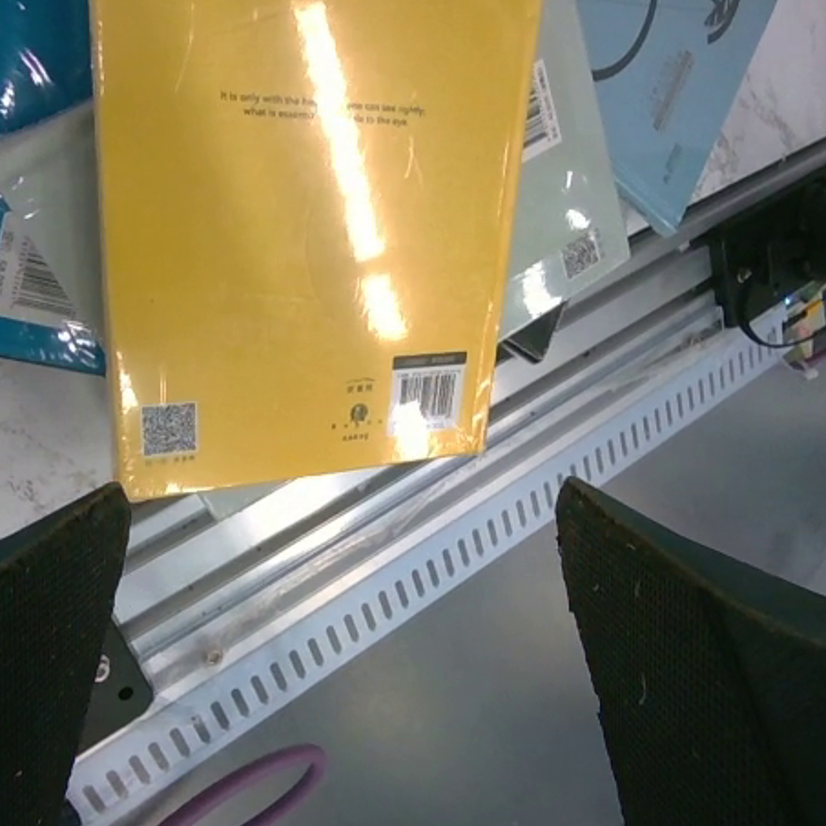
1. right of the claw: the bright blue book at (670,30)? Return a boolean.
True
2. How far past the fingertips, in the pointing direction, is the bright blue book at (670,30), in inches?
11.5 inches
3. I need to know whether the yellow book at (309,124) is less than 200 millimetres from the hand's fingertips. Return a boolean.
True
